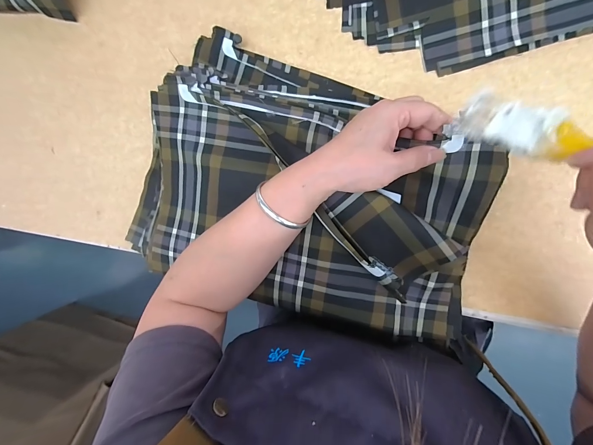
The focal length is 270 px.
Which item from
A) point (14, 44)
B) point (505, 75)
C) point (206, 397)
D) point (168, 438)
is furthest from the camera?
point (14, 44)

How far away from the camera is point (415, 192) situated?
0.283 metres

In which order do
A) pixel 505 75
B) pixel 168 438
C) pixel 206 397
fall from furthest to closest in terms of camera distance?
pixel 505 75, pixel 206 397, pixel 168 438

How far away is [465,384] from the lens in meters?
0.246

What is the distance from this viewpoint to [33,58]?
0.355 m

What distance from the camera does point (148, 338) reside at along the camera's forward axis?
0.228m

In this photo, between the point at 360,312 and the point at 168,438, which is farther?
the point at 360,312

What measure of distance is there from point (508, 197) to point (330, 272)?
0.214 meters

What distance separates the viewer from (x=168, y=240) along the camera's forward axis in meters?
0.334

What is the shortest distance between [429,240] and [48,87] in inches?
20.14

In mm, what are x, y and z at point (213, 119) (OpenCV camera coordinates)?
(-93, -116, 303)

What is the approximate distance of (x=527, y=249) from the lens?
30.2cm

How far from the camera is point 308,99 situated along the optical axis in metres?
0.299

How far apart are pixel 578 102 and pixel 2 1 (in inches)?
27.06

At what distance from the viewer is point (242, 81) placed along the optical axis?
1.079 ft

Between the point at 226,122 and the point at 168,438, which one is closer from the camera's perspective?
the point at 168,438

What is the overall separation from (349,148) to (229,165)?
0.477 ft

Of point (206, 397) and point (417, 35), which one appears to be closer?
point (206, 397)

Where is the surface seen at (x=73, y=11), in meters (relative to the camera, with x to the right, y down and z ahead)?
(-0.282, -0.266, 0.341)

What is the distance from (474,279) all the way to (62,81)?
57.9 cm

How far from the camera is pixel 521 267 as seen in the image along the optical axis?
305mm

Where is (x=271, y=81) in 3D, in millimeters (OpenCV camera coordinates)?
(-30, -167, 320)

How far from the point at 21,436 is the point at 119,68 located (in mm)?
922
